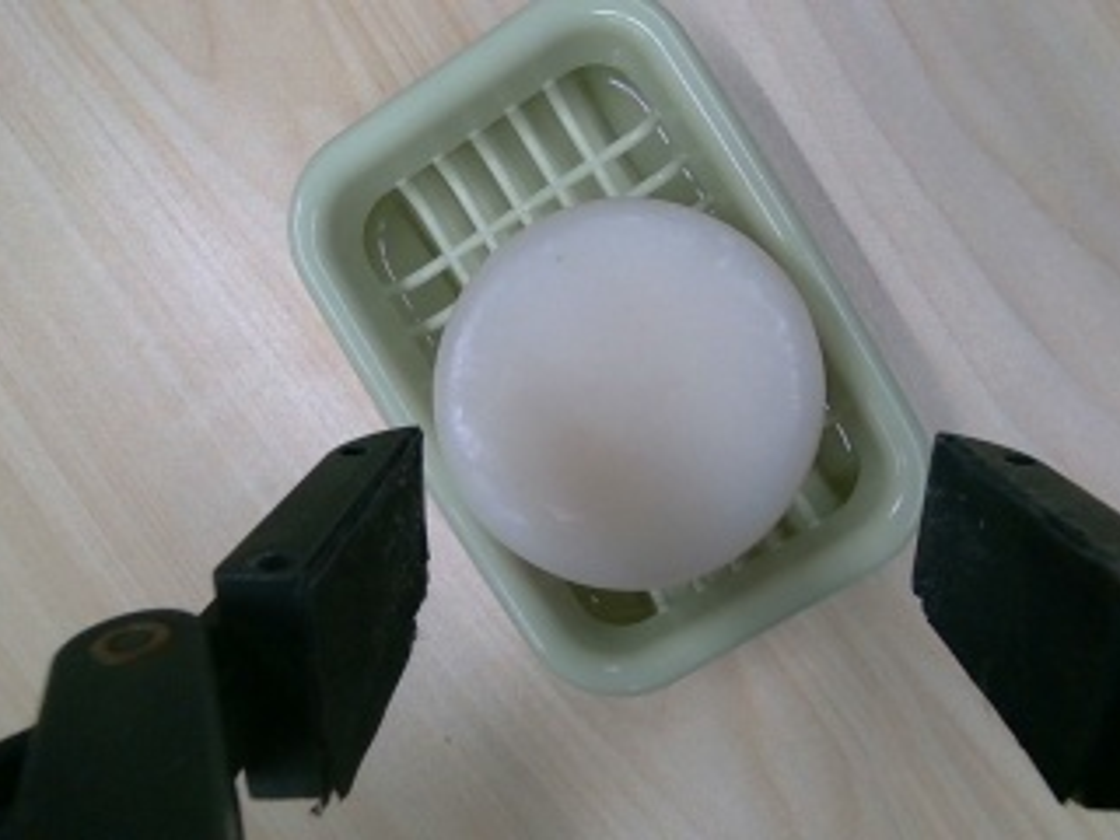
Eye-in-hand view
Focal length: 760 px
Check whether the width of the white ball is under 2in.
no
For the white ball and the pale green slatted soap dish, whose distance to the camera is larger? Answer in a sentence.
The pale green slatted soap dish is further away.
